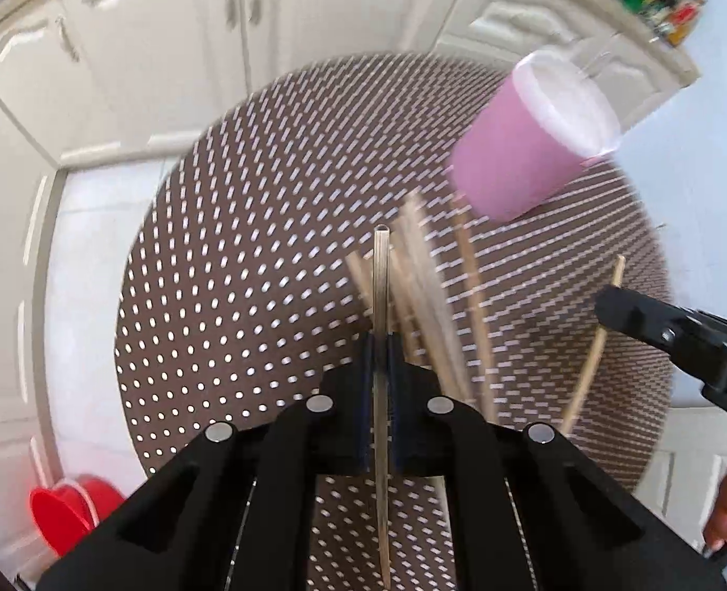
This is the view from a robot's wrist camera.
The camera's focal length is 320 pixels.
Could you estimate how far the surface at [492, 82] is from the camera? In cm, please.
Roughly 27.0 centimeters.
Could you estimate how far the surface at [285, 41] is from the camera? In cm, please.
Roughly 49.8 centimeters.
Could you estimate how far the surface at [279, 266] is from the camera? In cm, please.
Roughly 20.3 centimeters.
